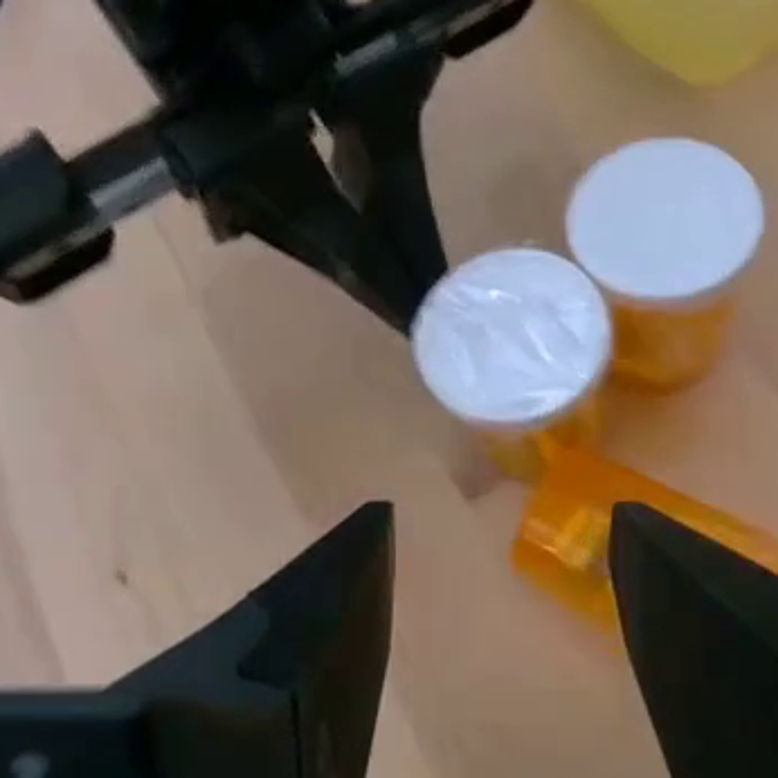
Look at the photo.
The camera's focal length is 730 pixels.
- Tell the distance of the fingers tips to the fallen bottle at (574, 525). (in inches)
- 3.3 in
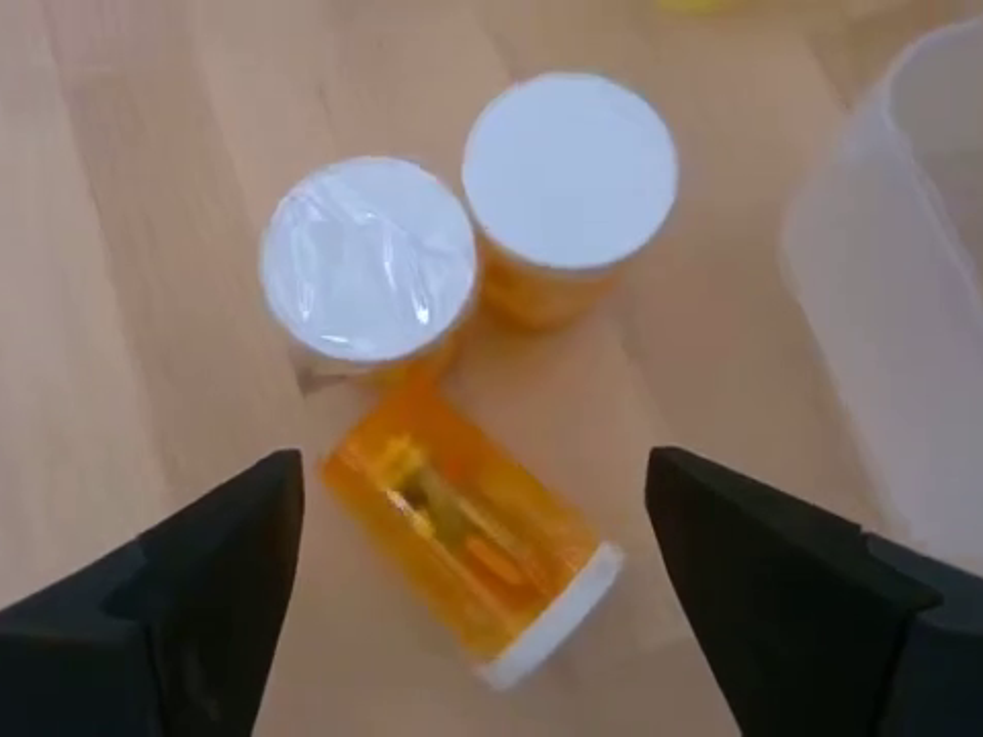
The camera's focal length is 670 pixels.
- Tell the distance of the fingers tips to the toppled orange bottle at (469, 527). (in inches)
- 2.1 in
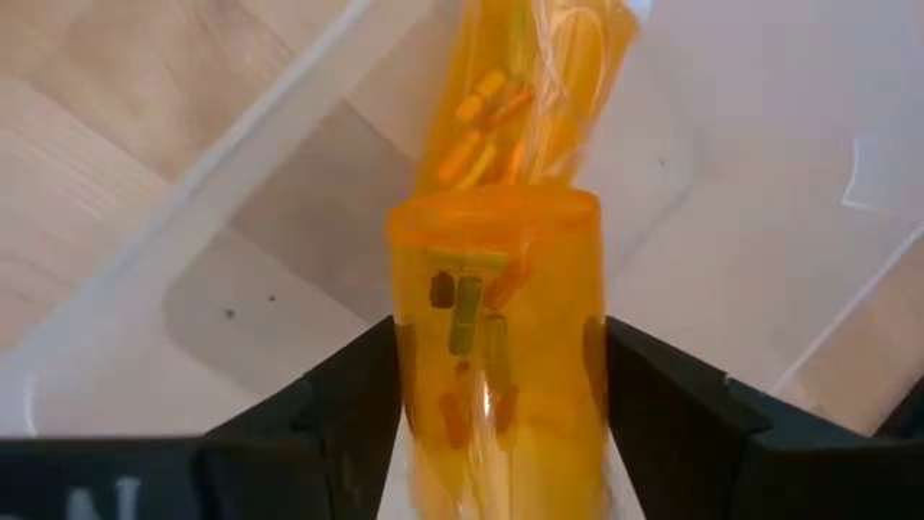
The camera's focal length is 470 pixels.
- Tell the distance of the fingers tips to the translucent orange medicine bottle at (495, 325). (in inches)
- 0.8 in
